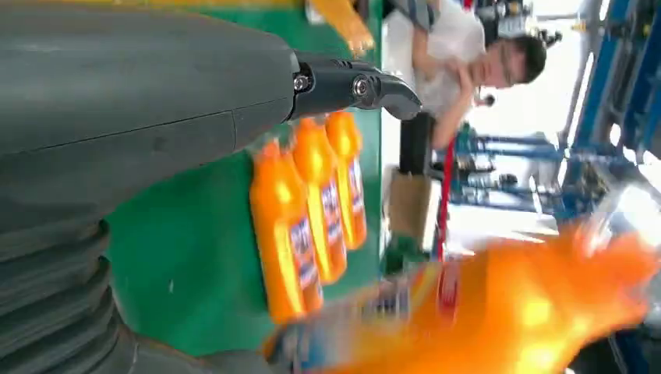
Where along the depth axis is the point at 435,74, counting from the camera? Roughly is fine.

51 in

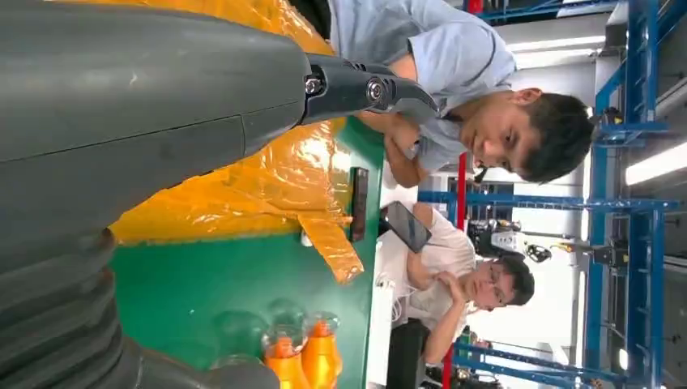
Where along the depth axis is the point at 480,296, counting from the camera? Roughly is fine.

50 in

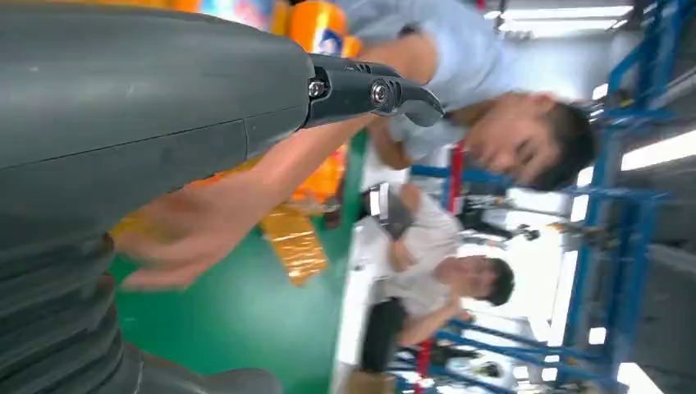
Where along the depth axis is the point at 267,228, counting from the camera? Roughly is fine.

19 in

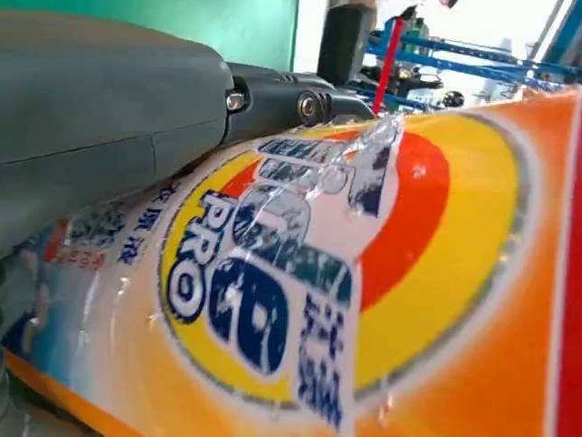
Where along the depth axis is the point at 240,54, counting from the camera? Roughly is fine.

25 in

